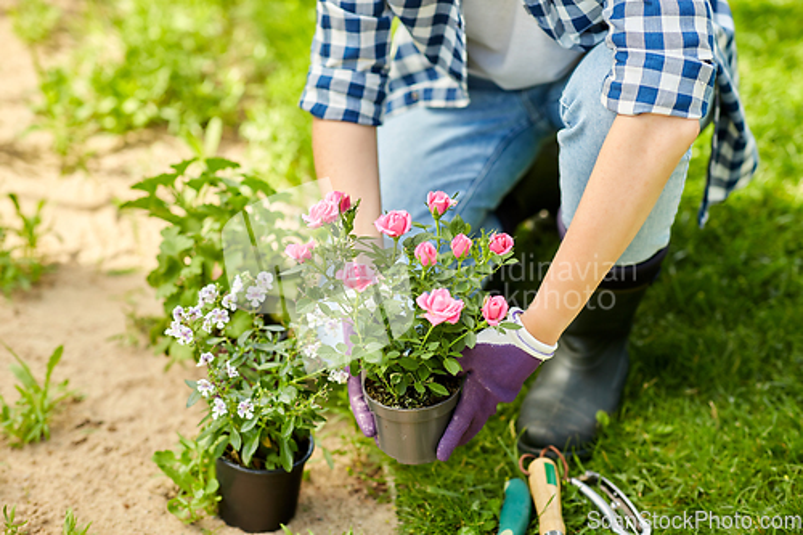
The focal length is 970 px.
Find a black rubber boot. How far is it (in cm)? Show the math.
Location: (586, 367)
Edges: (538, 452), (662, 249)
Apparent span = sqrt((662 - 538)**2 + (452 - 249)**2) = 238 px
Physical span ~ 29.9 cm
Depth = focal length * physical span / apparent span = 970 * 29.9 / 238 = 121.9 cm
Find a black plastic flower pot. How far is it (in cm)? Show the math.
Location: (260, 494)
Edges: (219, 511), (313, 449)
Apparent span = sqrt((313 - 219)**2 + (511 - 449)**2) = 113 px
Physical span ~ 12.6 cm
Depth = focal length * physical span / apparent span = 970 * 12.6 / 113 = 108.2 cm
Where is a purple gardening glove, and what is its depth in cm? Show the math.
Location: (490, 379)
Edges: (437, 455), (527, 331)
Apparent span = sqrt((527 - 437)**2 + (455 - 331)**2) = 153 px
Physical span ~ 16.3 cm
Depth = focal length * physical span / apparent span = 970 * 16.3 / 153 = 103.3 cm
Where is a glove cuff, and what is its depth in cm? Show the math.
Location: (530, 339)
Edges: (509, 312), (548, 357)
Apparent span = sqrt((548 - 509)**2 + (357 - 312)**2) = 60 px
Physical span ~ 6.2 cm
Depth = focal length * physical span / apparent span = 970 * 6.2 / 60 = 100.2 cm
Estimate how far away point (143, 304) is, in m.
1.449
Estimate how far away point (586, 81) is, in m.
1.048
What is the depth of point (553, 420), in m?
1.203
